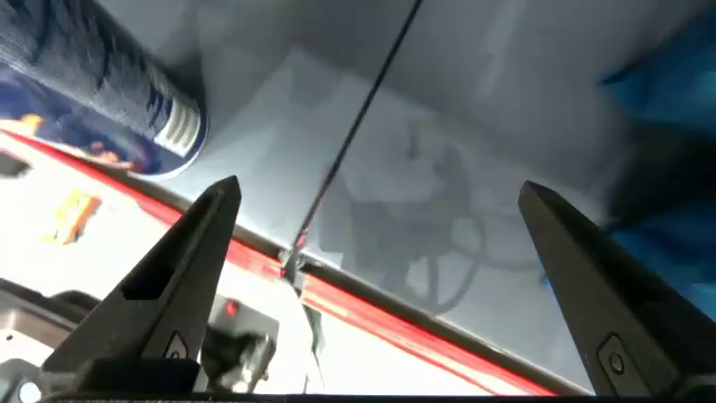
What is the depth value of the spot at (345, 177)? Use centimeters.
23.4
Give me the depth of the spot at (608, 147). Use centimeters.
23.6
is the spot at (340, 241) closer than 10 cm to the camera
No.
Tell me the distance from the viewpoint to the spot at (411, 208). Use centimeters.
23.1
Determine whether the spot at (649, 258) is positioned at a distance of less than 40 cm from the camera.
Yes.
